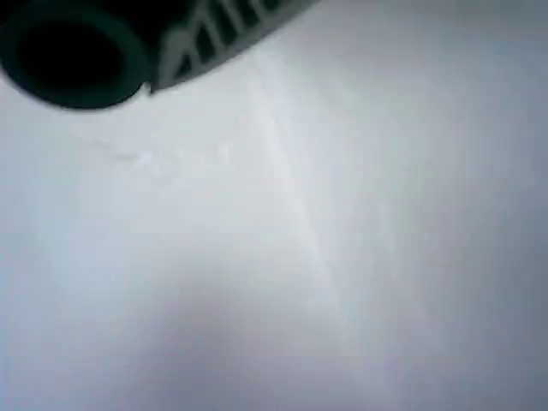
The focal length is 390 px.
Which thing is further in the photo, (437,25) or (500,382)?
(500,382)

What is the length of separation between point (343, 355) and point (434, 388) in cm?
6.7

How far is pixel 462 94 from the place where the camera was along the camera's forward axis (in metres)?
0.184

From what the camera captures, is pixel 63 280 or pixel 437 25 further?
pixel 63 280

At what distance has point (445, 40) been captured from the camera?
175 millimetres

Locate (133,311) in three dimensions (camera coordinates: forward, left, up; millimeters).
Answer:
(246, 95, -67)

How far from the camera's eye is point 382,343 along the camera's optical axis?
0.247 metres

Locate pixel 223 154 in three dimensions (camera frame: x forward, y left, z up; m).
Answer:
(0.201, 0.031, 0.027)

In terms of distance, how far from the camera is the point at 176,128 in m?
0.197

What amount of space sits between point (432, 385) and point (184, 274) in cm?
18.0

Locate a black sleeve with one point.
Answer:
(74, 56)

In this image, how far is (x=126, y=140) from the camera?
201 mm

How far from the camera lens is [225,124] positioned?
19.5cm

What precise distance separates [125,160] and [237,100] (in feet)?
0.226

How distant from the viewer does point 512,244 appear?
21.5cm

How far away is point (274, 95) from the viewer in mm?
188

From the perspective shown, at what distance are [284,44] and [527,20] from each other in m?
0.108
